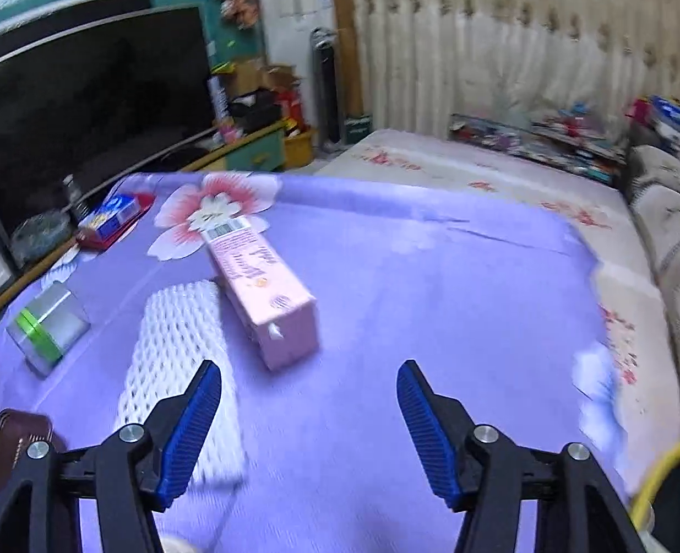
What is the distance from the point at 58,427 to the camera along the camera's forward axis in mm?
166

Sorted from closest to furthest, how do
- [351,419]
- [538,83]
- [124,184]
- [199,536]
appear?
[199,536]
[351,419]
[124,184]
[538,83]

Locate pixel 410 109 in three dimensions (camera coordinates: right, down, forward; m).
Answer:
(0.584, -1.319, 2.429)

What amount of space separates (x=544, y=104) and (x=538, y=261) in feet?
8.26

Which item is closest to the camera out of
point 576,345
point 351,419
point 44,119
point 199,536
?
point 199,536

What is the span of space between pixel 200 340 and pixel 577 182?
7.221 feet

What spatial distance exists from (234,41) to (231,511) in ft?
8.48

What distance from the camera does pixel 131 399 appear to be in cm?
18.1

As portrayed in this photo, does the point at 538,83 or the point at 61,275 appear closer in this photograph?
the point at 61,275

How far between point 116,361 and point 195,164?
1.55 meters

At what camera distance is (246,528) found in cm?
13.5

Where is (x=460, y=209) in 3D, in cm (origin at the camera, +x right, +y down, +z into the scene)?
(12.1, -6.6, 32.0)

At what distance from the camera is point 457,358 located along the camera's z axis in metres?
0.21

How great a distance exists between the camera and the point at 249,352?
0.737 feet

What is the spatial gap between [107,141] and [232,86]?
0.83 metres

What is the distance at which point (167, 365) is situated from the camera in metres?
0.20

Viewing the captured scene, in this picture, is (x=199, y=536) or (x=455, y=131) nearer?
(x=199, y=536)

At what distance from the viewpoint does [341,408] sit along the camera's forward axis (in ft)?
0.63

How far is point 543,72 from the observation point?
1.80 meters

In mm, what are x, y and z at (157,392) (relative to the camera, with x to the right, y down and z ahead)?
(-114, 74, 182)

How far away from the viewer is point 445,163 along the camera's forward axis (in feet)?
5.89

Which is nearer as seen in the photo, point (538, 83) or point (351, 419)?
point (351, 419)

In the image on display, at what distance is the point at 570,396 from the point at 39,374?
42.1cm
